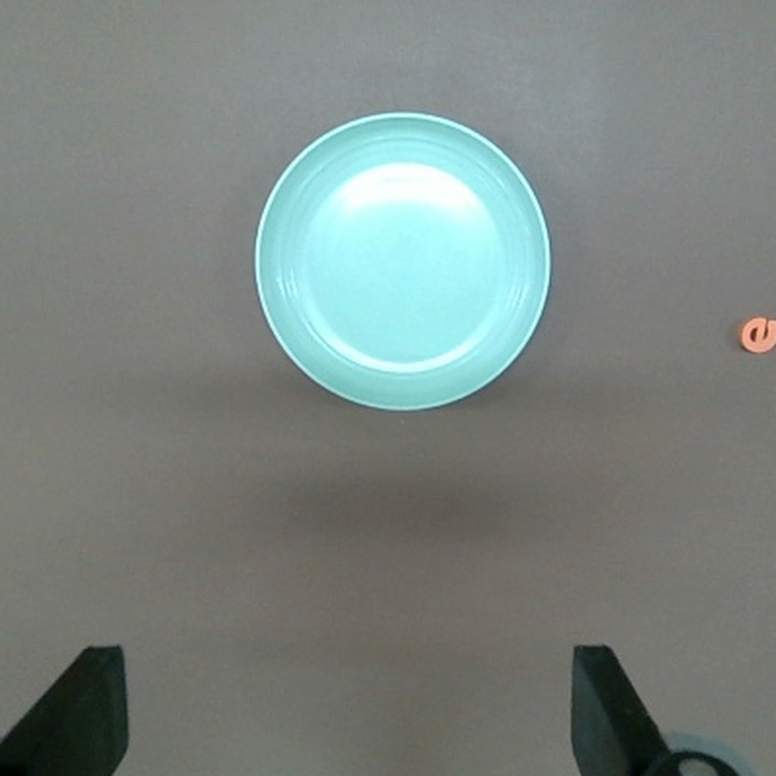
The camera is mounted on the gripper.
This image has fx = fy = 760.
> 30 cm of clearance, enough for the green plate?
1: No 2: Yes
2
